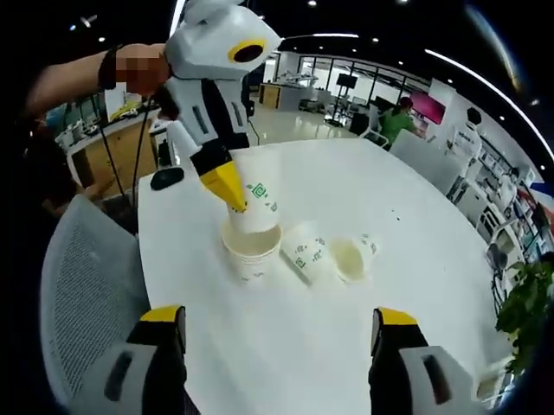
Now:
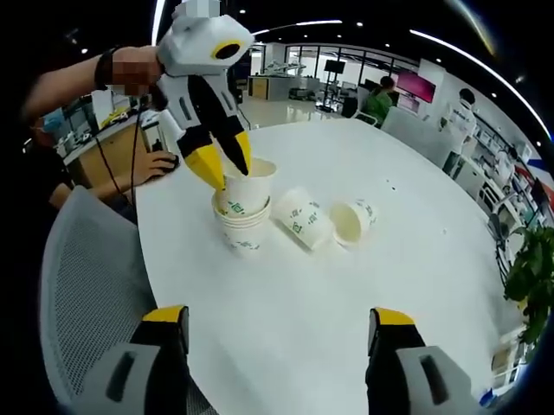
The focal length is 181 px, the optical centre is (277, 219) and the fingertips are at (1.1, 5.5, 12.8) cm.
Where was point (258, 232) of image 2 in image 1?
[262, 262]
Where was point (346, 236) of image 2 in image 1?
[349, 272]
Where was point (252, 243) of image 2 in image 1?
[255, 272]
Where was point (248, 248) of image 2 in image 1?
[250, 277]
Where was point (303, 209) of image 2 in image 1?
[308, 245]
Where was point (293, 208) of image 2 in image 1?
[298, 244]
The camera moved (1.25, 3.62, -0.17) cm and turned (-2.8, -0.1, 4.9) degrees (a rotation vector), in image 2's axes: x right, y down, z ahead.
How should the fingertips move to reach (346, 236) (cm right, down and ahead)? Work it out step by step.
Match in image 1: (349, 272)
Lens distortion: too large to triangulate
Depth ≈ 28.8 cm
Right of the camera ≈ 11.5 cm
Down from the camera ≈ 2.9 cm
From the fingertips = (right, down, depth) - fingertips = (11.5, 2.9, 28.8) - (1.1, 5.5, 12.8) = (10.4, -2.6, 16.0) cm
Would closing now pinch that exact spot? no
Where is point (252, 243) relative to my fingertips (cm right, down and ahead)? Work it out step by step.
Match in image 1: (255, 272)
Lens distortion: too large to triangulate
Depth ≈ 24.3 cm
Right of the camera ≈ -3.5 cm
Down from the camera ≈ 3.3 cm
From the fingertips = (right, down, depth) - fingertips = (-3.5, 3.3, 24.3) - (1.1, 5.5, 12.8) = (-4.6, -2.2, 11.5) cm
Would closing now pinch that exact spot? no
